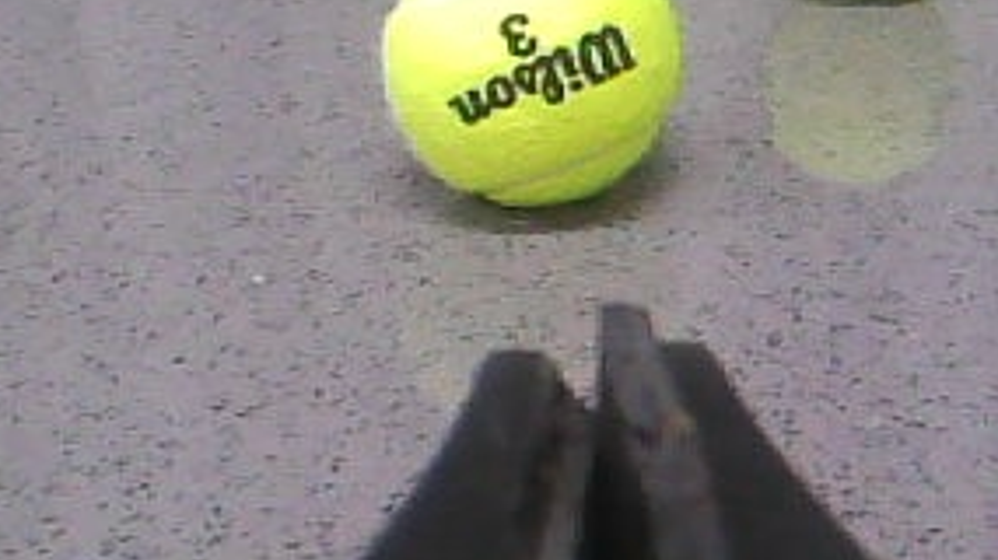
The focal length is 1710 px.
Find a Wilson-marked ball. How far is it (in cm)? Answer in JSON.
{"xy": [537, 54], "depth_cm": 36.5}
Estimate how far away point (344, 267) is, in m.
0.371
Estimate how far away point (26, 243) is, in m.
0.389
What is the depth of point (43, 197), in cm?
41.2
